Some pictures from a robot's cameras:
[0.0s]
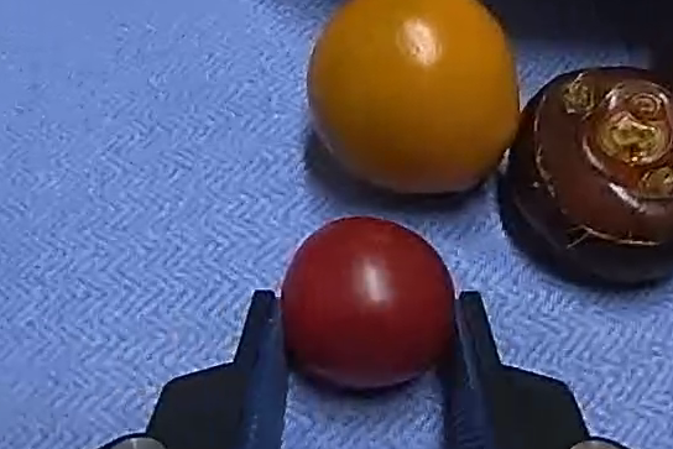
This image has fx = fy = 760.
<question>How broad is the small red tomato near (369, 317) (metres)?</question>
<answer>0.027 meters.</answer>
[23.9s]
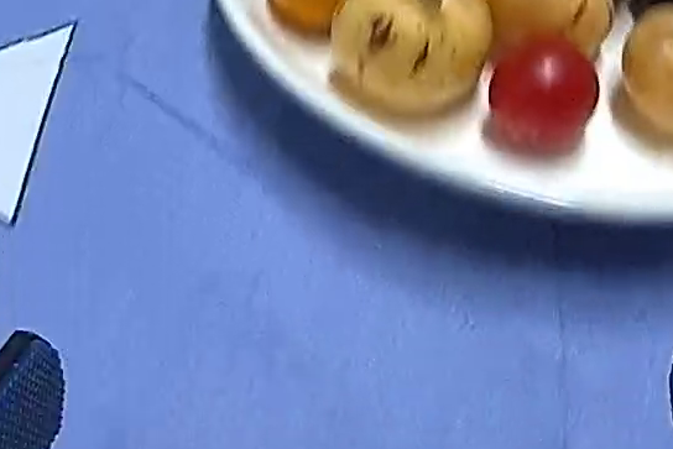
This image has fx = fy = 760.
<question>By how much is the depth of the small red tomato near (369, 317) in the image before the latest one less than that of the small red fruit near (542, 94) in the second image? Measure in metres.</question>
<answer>0.099 meters.</answer>
